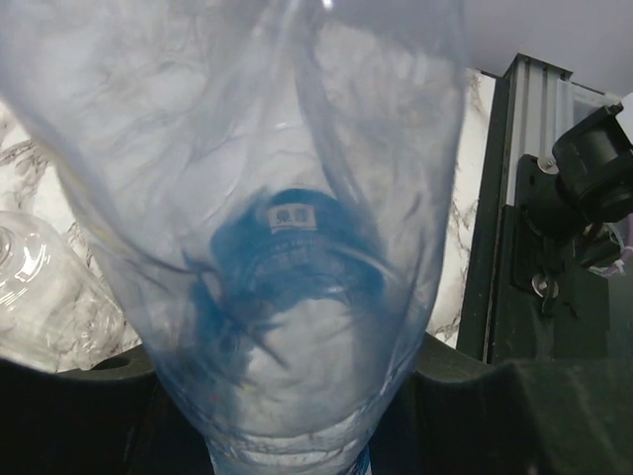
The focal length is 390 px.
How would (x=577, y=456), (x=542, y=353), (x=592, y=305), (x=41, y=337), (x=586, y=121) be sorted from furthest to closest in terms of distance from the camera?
(x=592, y=305) > (x=542, y=353) > (x=586, y=121) > (x=41, y=337) > (x=577, y=456)

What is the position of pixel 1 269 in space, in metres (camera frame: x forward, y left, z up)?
(0.190, 0.158, -0.014)

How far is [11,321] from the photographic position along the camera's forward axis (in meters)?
0.319

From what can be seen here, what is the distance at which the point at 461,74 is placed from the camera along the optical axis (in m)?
0.579

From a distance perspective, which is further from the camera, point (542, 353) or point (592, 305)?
point (592, 305)

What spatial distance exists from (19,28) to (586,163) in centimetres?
56.7

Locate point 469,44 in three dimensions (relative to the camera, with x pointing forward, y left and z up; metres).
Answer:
(0.622, -0.243, 0.321)

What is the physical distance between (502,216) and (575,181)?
0.105 m

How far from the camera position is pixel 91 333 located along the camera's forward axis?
325mm

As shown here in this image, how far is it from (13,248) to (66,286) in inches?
6.20

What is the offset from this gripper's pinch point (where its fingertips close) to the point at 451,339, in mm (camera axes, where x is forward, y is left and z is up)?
(229, -136, -77)

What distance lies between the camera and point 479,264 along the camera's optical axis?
1.404ft

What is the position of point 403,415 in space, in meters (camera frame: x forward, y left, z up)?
(0.064, -0.014, -0.029)

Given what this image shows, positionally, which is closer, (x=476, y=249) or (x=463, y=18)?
(x=476, y=249)

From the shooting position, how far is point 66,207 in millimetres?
374

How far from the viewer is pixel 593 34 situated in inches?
21.76

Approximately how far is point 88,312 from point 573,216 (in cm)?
48.1

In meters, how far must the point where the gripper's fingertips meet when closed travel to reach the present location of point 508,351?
0.318

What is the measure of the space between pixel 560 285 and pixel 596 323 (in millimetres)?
52

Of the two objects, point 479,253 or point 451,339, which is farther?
point 479,253

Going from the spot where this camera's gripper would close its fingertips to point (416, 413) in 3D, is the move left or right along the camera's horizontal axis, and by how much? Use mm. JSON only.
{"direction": "right", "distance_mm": 20}

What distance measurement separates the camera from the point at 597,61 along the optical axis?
0.581 metres

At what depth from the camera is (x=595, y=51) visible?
572mm

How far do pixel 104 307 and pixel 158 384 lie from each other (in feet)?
1.048

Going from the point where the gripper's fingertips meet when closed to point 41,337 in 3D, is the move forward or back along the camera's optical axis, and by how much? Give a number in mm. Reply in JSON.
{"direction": "forward", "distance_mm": 168}

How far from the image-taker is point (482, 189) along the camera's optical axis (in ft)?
1.577

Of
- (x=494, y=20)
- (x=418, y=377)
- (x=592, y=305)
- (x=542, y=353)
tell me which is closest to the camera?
(x=418, y=377)
